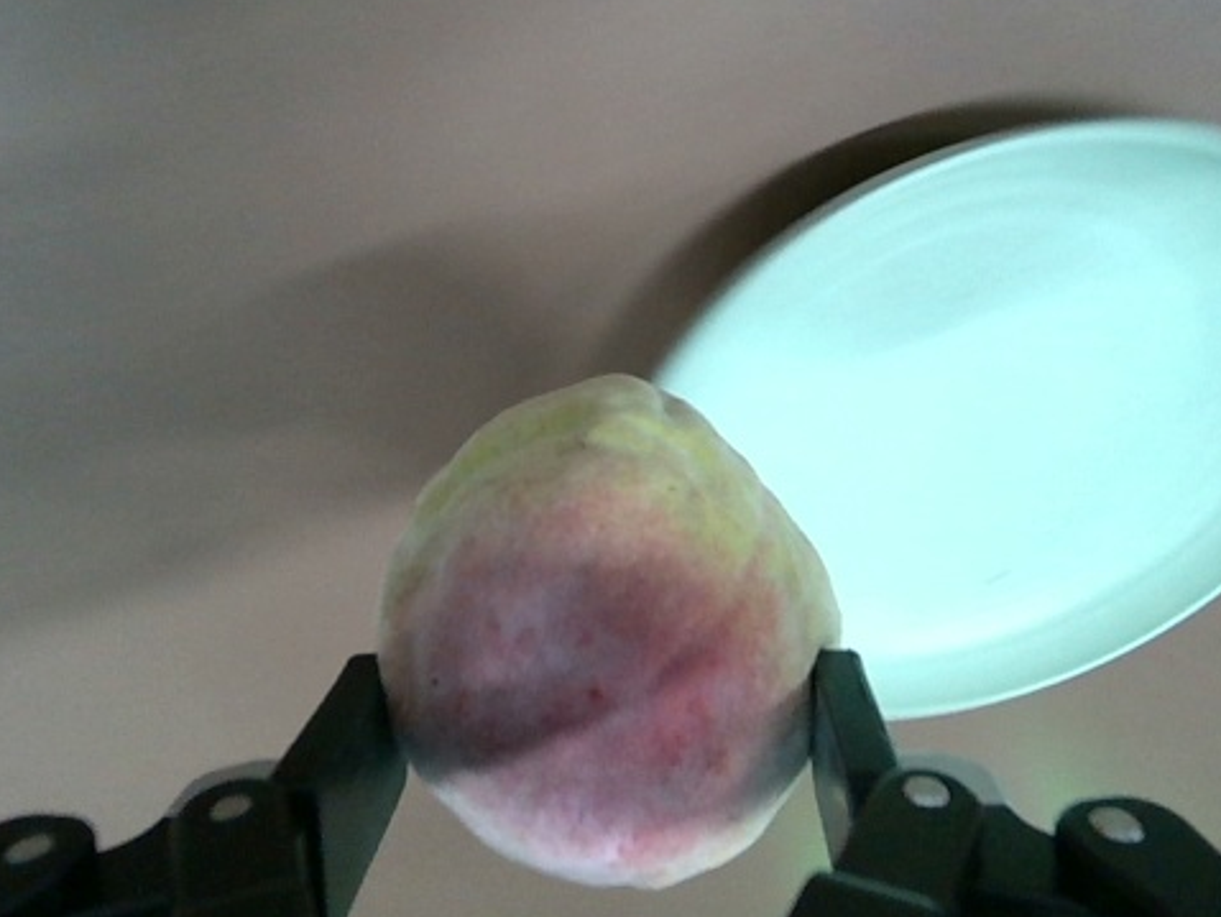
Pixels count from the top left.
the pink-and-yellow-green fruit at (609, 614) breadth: 67 millimetres.
